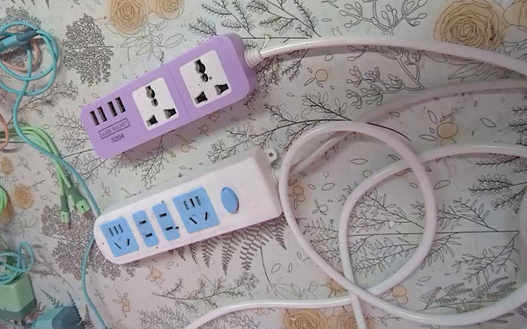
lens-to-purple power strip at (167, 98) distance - 0.274 m
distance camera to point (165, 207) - 0.313 m
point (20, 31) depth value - 0.312 m
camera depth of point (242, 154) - 0.302 m
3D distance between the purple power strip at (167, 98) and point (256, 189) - 0.100 m
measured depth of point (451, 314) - 0.294 m
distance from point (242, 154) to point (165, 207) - 0.084 m
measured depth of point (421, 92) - 0.264 m
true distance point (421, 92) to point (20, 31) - 0.370 m
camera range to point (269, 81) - 0.286 m
